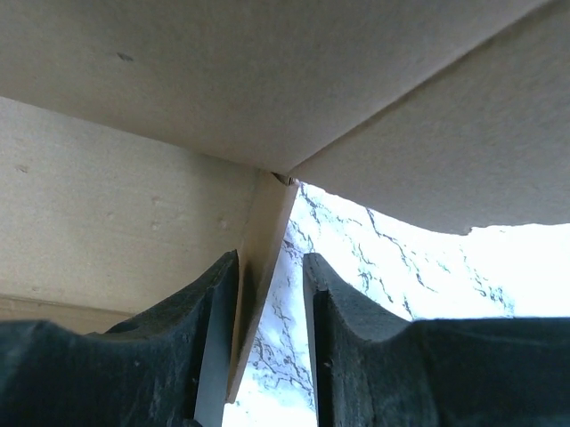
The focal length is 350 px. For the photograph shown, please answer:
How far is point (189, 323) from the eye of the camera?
79mm

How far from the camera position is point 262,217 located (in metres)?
0.150

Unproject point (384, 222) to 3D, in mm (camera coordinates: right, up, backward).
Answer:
(53, -4, -190)

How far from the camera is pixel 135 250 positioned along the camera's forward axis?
16.5 cm

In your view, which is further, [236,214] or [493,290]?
[493,290]

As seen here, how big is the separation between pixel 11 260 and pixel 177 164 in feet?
0.281

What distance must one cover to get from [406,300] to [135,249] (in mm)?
146

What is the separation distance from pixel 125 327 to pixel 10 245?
0.398ft

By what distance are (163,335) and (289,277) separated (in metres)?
0.124

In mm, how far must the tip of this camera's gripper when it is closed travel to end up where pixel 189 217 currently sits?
47

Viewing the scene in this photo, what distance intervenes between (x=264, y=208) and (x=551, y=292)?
188 mm

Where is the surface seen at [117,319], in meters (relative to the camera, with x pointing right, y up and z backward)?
(-0.081, -0.050, -0.167)

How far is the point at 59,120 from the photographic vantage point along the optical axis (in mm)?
150

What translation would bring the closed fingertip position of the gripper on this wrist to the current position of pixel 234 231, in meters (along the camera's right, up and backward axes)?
(-0.019, 0.010, -0.024)

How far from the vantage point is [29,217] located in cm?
15.3

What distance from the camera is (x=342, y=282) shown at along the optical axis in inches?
4.19

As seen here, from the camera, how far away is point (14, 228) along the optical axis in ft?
0.502

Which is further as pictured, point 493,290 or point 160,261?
point 493,290

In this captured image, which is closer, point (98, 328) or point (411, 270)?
point (98, 328)

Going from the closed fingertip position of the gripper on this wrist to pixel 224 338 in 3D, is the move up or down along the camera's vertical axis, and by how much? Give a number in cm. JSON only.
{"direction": "down", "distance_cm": 1.9}

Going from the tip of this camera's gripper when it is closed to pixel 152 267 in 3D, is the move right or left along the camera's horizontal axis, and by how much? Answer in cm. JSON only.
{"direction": "left", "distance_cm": 5.8}

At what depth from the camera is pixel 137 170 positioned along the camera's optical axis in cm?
15.9

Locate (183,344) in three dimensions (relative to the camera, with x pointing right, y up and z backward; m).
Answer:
(-0.019, -0.024, -0.063)

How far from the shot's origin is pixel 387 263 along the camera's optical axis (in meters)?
0.192

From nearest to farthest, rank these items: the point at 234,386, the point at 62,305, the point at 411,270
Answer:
the point at 234,386 < the point at 62,305 < the point at 411,270

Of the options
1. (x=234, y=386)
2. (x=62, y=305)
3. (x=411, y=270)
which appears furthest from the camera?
(x=411, y=270)

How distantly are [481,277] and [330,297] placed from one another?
150mm
